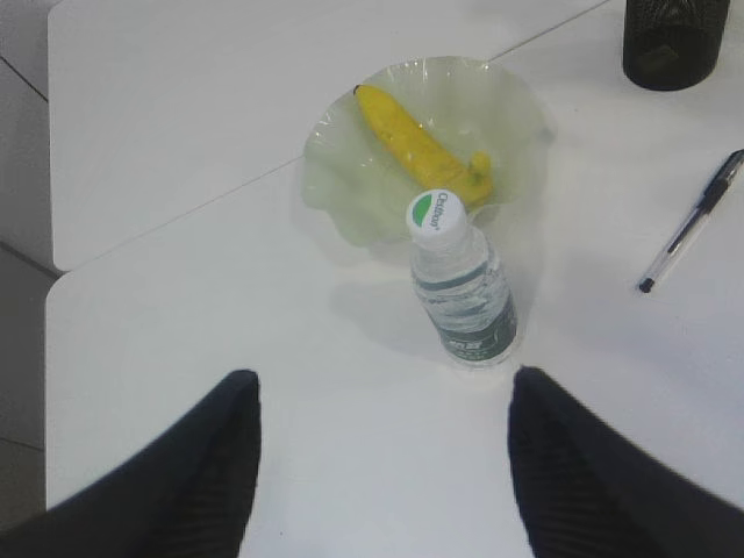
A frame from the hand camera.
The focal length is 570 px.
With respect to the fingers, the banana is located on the right.
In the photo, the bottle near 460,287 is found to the right of the gripper.
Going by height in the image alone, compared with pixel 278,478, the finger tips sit higher.
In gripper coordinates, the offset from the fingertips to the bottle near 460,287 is 48 mm to the right, 64 mm down and 210 mm forward.
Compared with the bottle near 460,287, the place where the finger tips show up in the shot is lower.
